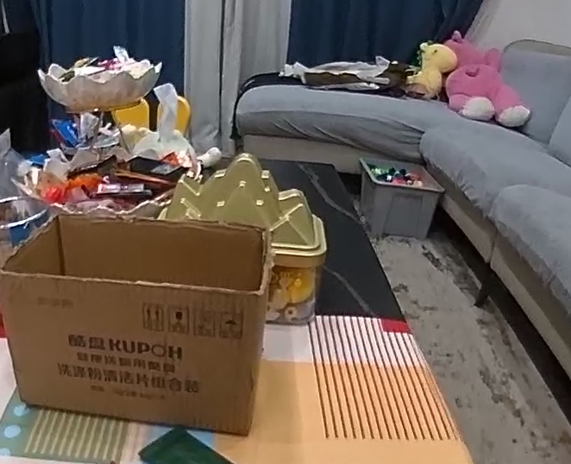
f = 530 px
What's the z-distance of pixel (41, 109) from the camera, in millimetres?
2607 mm
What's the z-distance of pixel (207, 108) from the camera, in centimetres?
281.9 cm
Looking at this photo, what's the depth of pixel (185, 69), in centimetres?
273.5 cm
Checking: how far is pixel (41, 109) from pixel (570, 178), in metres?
2.483 m
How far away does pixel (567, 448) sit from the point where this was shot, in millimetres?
1023 mm
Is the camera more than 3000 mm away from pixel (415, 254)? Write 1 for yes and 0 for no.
0
